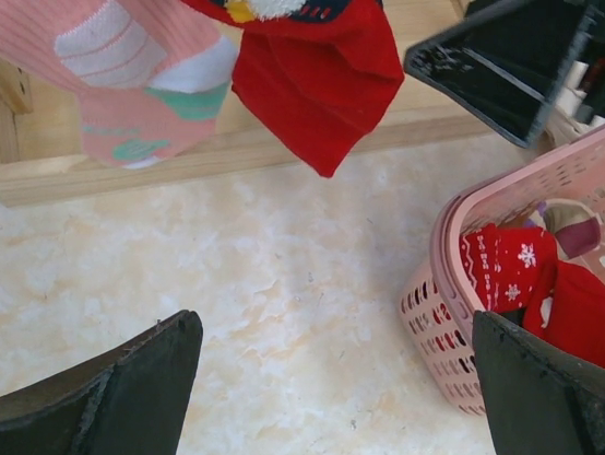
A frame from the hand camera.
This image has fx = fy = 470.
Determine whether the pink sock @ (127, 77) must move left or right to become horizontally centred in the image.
Right.
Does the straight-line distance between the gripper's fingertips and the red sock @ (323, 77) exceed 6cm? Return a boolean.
True
